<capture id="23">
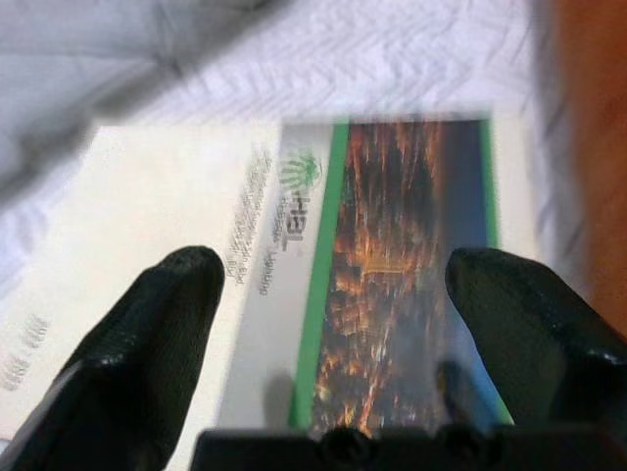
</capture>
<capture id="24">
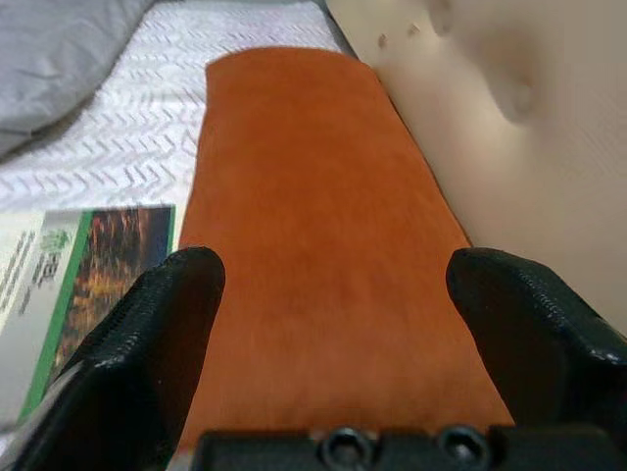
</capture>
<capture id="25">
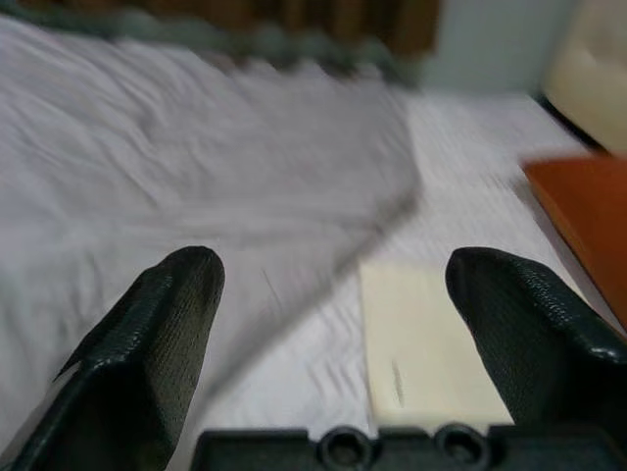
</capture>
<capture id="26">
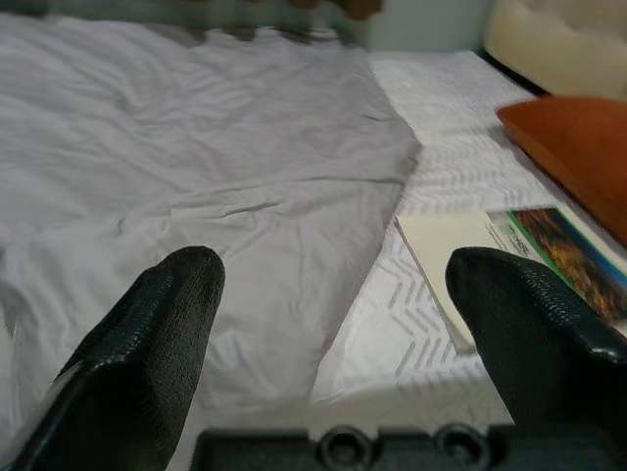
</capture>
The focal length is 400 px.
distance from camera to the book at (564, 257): 505 mm.
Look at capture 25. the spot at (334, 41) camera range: 934 mm.
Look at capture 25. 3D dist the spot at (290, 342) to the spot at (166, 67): 799 mm.
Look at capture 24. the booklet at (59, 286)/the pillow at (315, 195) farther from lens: The booklet.
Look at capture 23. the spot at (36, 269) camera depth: 220 mm.
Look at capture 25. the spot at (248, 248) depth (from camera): 454 mm.
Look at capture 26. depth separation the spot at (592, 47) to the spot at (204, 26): 167 mm.
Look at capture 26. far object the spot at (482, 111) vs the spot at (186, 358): The spot at (482, 111).
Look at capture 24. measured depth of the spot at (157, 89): 590 mm.
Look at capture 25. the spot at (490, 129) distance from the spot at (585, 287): 486 mm.
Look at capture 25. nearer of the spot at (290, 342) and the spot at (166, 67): The spot at (290, 342).
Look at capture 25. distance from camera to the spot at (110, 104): 775 mm.
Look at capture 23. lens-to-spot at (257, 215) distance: 209 mm.
